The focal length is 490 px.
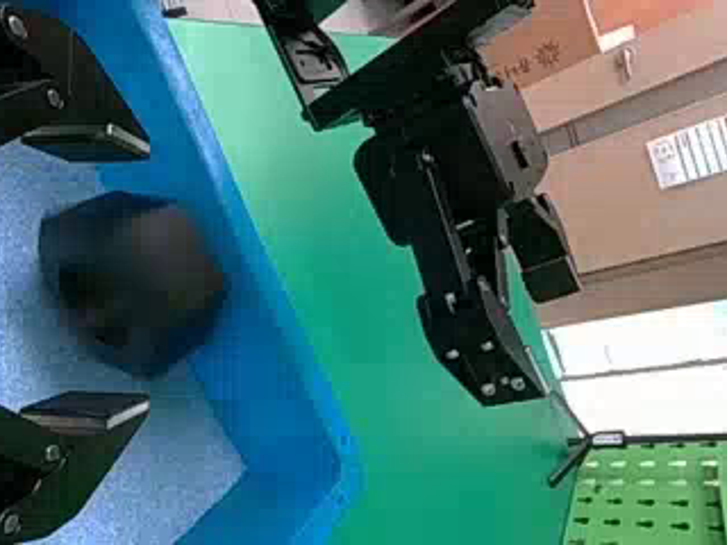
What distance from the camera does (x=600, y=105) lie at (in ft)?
6.978

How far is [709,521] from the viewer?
0.744m

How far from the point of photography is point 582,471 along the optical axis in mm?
954

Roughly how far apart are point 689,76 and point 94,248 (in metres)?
2.390

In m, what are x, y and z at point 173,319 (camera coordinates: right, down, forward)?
(-0.103, 0.025, 0.265)

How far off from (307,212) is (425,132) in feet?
1.089

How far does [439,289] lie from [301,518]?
192mm

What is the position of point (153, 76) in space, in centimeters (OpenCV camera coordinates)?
(-11.6, -10.9, 26.9)

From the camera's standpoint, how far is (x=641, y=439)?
34.97 inches

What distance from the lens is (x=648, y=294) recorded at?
7.088 feet

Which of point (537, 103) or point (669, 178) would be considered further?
point (537, 103)

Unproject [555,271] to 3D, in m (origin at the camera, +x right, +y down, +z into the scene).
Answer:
(0.104, -0.001, 0.265)

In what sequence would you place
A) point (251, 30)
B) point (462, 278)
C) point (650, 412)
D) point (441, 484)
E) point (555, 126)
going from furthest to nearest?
point (555, 126), point (650, 412), point (441, 484), point (251, 30), point (462, 278)

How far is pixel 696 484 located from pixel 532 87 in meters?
1.877

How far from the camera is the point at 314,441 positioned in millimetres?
314

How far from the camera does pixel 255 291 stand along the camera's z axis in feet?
0.955

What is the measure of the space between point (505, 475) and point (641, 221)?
5.903 ft

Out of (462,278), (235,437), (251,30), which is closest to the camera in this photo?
(462,278)

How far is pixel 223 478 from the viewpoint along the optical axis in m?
0.339

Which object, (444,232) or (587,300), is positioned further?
(587,300)

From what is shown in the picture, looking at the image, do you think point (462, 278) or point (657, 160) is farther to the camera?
point (657, 160)

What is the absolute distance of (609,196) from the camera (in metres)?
2.158

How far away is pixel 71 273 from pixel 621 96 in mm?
2342
